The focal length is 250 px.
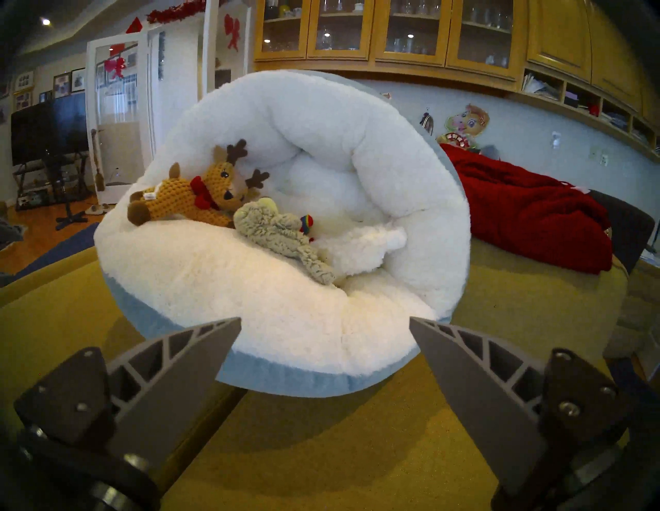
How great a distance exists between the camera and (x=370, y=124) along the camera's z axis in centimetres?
30.5

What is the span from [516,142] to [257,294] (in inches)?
77.84

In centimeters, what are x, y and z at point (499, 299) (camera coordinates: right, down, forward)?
(31.4, 8.4, 42.1)

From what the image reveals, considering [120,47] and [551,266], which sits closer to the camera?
[551,266]

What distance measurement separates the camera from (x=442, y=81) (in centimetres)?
138.0

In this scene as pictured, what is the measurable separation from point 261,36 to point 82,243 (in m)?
2.213

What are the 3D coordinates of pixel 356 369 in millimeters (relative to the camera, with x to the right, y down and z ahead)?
(29, 107, 225)

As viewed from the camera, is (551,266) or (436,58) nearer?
(551,266)

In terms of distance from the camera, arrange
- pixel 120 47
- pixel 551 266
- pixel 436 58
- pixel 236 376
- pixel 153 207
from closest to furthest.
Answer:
1. pixel 236 376
2. pixel 153 207
3. pixel 551 266
4. pixel 436 58
5. pixel 120 47

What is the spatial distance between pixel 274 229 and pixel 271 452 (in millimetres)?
253

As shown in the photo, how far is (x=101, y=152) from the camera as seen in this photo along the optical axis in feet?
8.643

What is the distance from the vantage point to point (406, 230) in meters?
0.331

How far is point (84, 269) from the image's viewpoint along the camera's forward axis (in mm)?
523

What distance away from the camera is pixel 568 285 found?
385mm

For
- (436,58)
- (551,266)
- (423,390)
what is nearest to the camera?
(423,390)

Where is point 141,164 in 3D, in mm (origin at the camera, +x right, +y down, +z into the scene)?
(-2275, -1098, 2798)

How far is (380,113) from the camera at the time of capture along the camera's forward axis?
0.297m

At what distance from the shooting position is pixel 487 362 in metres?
0.069

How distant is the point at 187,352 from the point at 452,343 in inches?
3.43

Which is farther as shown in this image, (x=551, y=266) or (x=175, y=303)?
(x=551, y=266)

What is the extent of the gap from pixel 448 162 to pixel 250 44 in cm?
210.6

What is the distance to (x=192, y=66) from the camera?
9.274 feet

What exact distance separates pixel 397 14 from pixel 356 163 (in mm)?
1584
